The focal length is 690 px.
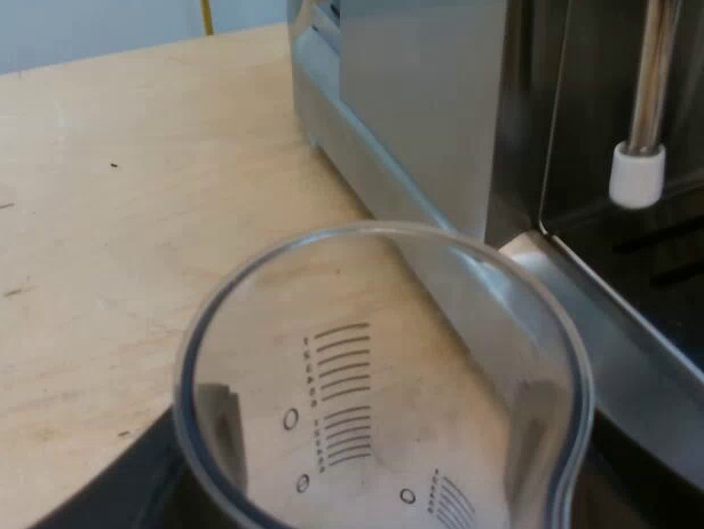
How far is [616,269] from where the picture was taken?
0.202m

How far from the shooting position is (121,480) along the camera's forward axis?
0.280 ft

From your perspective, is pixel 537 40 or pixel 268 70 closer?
pixel 537 40

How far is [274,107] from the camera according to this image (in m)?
0.392

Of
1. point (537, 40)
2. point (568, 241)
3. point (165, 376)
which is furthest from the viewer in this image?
point (165, 376)

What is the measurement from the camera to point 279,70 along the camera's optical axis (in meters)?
0.423

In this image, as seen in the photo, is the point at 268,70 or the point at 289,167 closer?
the point at 289,167

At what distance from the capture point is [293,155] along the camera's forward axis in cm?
35.5

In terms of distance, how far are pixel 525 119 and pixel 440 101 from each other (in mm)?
32

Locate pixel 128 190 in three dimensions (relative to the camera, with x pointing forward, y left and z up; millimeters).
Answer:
(335, 107, 35)

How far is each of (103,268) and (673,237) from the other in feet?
0.715

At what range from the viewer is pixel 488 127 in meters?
0.194

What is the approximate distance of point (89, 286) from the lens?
0.285 m

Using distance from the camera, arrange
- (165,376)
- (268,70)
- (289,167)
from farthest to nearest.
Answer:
(268,70)
(289,167)
(165,376)

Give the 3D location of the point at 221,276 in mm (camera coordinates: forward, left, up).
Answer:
(288, 54, -5)

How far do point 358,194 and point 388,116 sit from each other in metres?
0.049

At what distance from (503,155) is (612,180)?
30 mm

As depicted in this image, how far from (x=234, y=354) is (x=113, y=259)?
23.0cm

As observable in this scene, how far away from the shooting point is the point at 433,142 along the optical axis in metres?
0.226

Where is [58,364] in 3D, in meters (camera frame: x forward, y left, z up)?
(0.254, 0.107, -0.037)

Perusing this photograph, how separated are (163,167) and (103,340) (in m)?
0.116

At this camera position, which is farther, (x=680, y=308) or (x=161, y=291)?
(x=161, y=291)

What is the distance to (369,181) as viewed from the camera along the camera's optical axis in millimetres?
281
